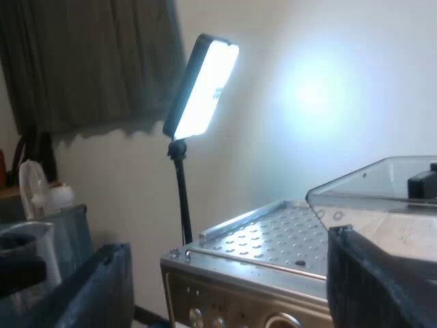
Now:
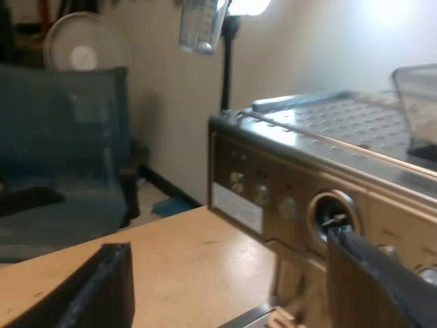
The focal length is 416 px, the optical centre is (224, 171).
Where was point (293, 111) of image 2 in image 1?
[237, 235]
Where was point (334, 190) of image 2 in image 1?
[281, 314]
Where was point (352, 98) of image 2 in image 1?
[290, 208]
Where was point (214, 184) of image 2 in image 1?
[176, 323]
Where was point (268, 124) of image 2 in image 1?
[213, 257]
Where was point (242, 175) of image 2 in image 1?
[199, 311]
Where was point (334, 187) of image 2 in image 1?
[281, 310]
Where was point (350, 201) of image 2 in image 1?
[297, 322]
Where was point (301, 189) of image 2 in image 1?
[254, 316]
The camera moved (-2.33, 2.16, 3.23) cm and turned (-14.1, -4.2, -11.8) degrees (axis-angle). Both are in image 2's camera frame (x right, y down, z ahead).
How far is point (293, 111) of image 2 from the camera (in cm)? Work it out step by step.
Match in image 1: (237, 235)
Lens distortion: small
With the camera's turn undone = (237, 235) rotated by (14.1, 4.2, 11.8) degrees = (265, 137)
Disparity in x = 265 - 293 = -28 px
Pixels from centre = 265 - 224 = 41 px
Depth = (focal length × move right - pixels from centre × move ahead) / disparity = (416 × (-2.33) - 41 × 3.23) / (-28) = (-969.28 - 132.43) / (-28) = -1101.71 / (-28) = 39.3 cm
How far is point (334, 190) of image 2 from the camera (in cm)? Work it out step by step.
Match in image 1: (281, 314)
Lens distortion: small
With the camera's turn undone = (281, 314) rotated by (14.1, 4.2, 11.8) degrees = (289, 219)
Disparity in x = 289 - 334 = -45 px
Pixels from centre = 289 - 224 = 65 px
Depth = (focal length × move right - pixels from centre × move ahead) / disparity = (416 × (-2.33) - 65 × 3.23) / (-45) = (-969.28 - 209.95) / (-45) = -1179.23 / (-45) = 26.2 cm
